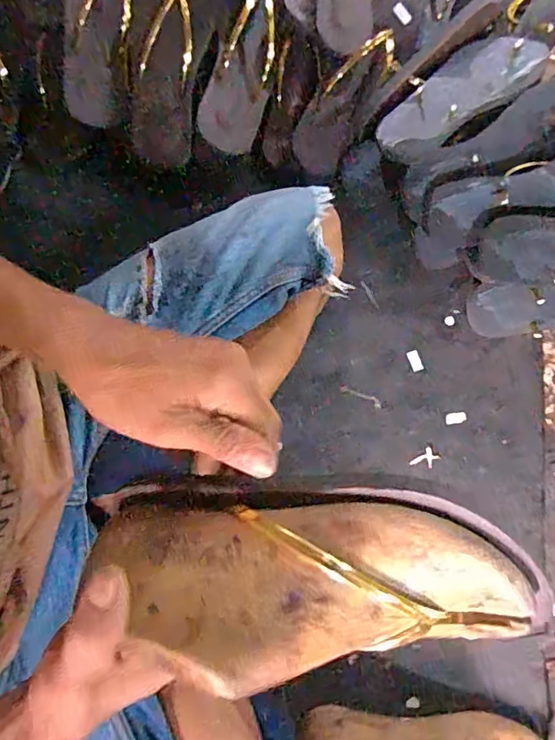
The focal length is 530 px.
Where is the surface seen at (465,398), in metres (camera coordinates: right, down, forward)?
(0.224, 0.034, 0.616)

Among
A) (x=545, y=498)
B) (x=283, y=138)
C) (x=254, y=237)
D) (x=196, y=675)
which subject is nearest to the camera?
(x=196, y=675)

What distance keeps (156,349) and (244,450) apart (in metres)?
0.08

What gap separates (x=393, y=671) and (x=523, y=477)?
254 millimetres

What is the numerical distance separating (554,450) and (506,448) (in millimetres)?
67

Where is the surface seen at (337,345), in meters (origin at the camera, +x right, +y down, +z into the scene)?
(0.073, -0.030, 0.627)

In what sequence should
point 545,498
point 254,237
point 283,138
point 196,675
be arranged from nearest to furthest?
point 196,675
point 254,237
point 545,498
point 283,138

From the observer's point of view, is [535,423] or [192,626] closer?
[192,626]

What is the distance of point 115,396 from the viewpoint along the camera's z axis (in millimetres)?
295

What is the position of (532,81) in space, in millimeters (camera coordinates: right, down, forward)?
(300, -340, 612)

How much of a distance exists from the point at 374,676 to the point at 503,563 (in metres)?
0.36

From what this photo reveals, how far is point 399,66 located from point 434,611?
2.006 feet

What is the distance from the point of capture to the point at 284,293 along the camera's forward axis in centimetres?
52.3

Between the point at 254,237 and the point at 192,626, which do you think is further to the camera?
the point at 254,237

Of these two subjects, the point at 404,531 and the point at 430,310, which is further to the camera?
the point at 430,310

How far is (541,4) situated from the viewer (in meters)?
0.73

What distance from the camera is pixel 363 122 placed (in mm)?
648

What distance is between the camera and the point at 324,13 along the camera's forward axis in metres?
0.64

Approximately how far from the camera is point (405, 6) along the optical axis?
65.8 cm

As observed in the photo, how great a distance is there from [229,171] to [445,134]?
0.27m

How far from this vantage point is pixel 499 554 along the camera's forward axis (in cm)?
26.4

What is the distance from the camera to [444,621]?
0.914ft

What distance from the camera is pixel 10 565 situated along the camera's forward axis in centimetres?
38.0
